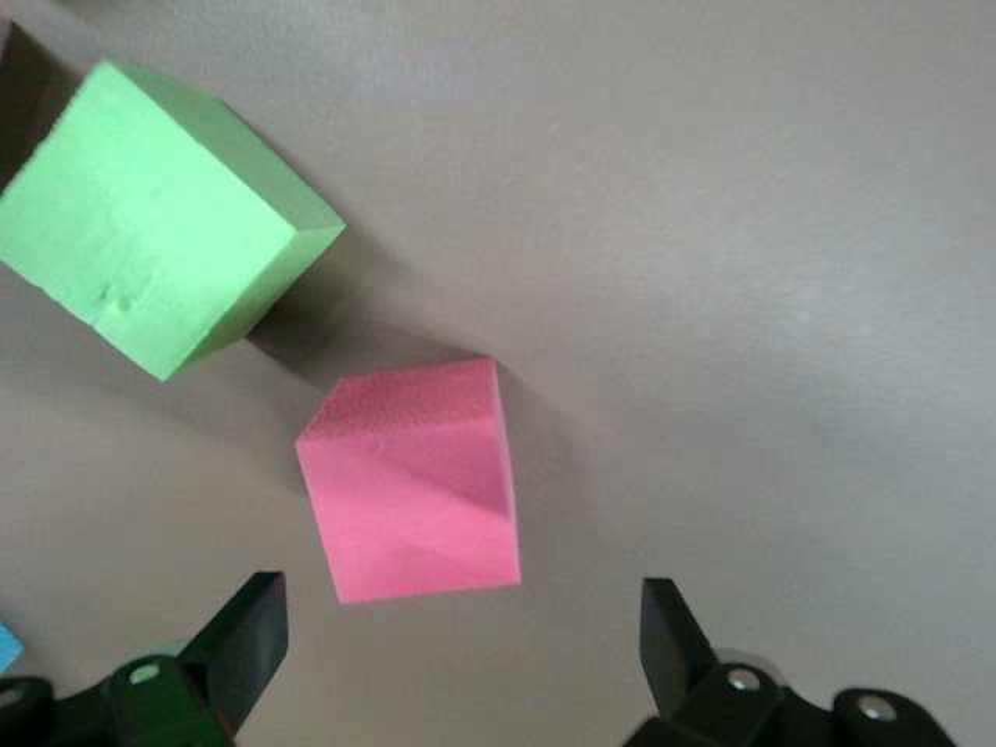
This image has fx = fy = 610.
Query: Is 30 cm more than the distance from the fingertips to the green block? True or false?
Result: true
